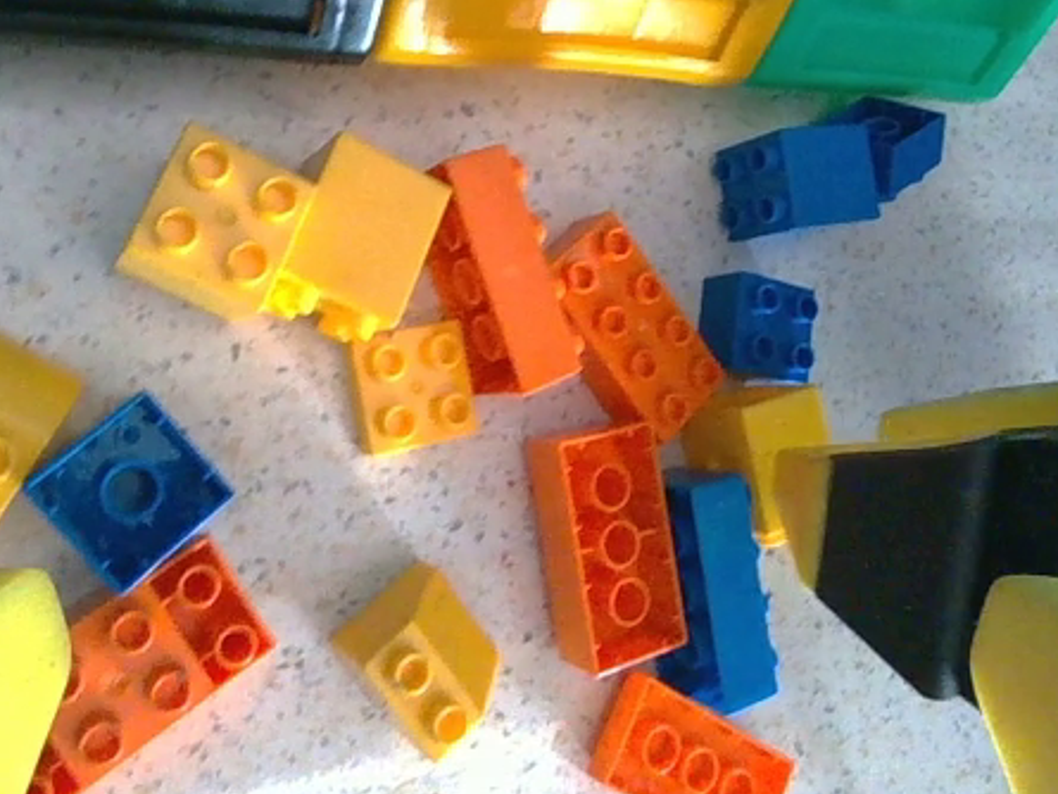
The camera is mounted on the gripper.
Q: 1.7 centimetres: is the small yellow slope brick wider than that?
A: yes
Q: What distance separates the small yellow slope brick from the camera in cm?
A: Its depth is about 21.5 centimetres.
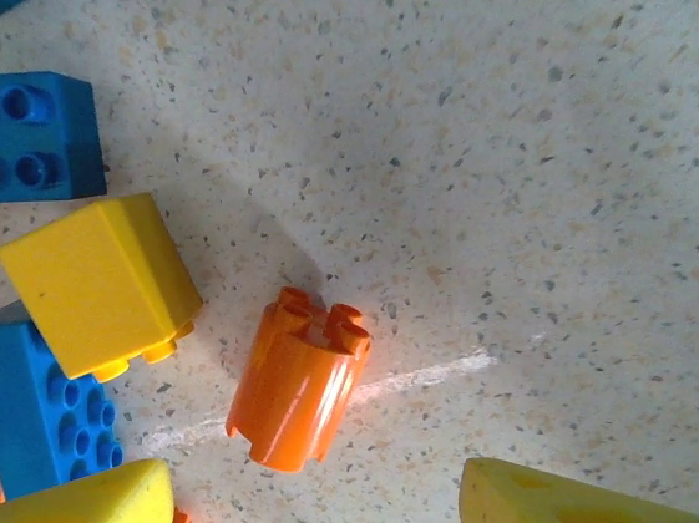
Q: 1 centimetre: is the round orange brick seen at (299, 377) wider than that?
A: yes
Q: What distance separates the yellow brick seen at (97, 284) from the camera in cm?
A: Its depth is about 12.1 centimetres.
